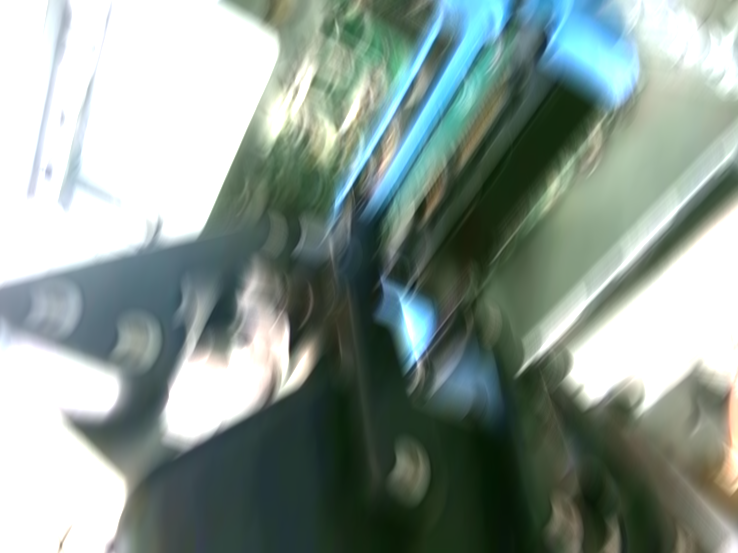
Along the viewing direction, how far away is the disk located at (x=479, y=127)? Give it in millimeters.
roughly 114 mm
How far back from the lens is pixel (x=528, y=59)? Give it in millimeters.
roughly 105 mm
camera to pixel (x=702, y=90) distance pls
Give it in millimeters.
roughly 306 mm
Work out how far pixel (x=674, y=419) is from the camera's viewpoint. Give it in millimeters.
roughly 1769 mm
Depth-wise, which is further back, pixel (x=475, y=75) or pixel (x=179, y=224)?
pixel (x=179, y=224)
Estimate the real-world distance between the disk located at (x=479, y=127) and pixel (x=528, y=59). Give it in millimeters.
roughly 18 mm
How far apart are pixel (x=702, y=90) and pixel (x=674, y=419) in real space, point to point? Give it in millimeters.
roughly 1890 mm
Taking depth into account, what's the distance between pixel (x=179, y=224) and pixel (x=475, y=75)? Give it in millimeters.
roughly 215 mm
